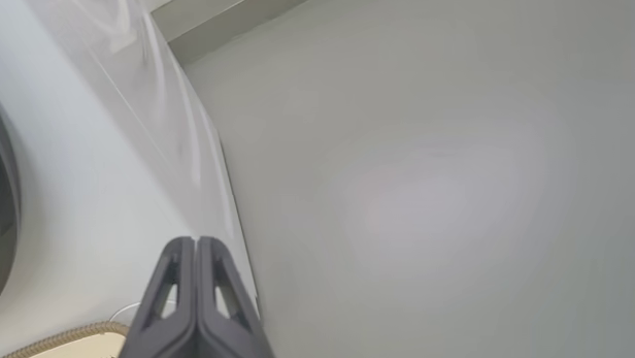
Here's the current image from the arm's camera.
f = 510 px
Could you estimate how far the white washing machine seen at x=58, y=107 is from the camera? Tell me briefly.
Estimated at 0.357 m.
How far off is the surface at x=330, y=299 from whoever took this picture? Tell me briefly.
About 0.617 m from the camera.
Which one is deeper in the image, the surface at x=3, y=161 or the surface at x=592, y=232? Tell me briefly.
The surface at x=592, y=232 is the more distant one.
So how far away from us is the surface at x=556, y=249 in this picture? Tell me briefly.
About 0.588 m.
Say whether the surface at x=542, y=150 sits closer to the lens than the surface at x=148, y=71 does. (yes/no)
no
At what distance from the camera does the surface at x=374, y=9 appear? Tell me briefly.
Around 1.076 m.
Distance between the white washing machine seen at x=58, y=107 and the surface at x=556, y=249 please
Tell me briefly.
Approximately 0.505 m.
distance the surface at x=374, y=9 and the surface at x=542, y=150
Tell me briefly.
Close to 0.511 m.
